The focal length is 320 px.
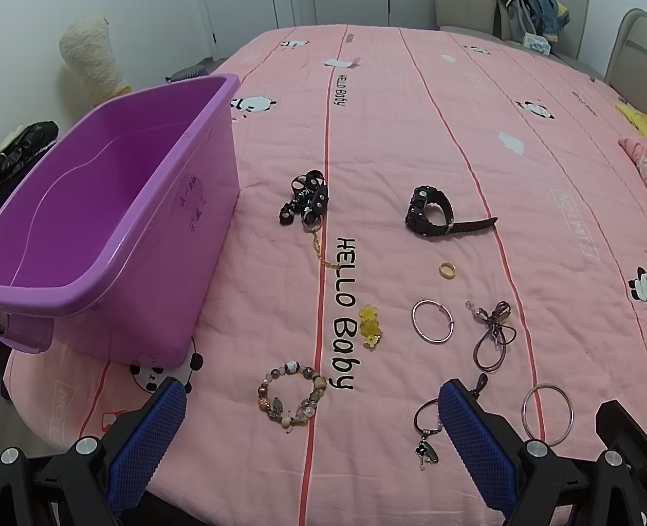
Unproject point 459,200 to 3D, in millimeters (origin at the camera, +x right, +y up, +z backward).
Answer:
(203, 97, -438)

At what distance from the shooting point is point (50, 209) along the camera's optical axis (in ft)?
0.941

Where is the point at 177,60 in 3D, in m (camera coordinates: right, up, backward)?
(-1.223, 1.781, -2.091)

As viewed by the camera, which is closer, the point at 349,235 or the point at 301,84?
the point at 349,235

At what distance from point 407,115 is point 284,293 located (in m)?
0.472

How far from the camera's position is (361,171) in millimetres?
478

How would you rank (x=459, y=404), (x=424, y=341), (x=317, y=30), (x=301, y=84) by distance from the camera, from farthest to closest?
(x=317, y=30) > (x=301, y=84) > (x=424, y=341) > (x=459, y=404)

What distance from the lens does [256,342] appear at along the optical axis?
31.6 centimetres

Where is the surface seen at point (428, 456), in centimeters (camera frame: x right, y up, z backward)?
(9.8, -17.3, -23.6)

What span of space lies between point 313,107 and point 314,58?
1.294ft

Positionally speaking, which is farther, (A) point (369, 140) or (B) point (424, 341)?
(A) point (369, 140)

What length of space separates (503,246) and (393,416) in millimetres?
274

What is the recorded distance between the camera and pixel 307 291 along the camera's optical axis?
0.356 meters

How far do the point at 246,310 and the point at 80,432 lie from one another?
244mm

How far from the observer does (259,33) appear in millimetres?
2323

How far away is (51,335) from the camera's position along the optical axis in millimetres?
167

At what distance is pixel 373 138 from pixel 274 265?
319 mm

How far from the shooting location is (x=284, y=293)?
1.161 ft

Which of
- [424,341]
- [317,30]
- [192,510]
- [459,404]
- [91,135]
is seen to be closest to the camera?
[459,404]

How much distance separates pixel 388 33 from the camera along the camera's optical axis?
3.579 ft

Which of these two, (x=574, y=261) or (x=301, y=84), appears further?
(x=301, y=84)

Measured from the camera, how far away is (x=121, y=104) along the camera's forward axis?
358 mm

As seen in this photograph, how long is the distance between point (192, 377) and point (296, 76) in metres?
0.777
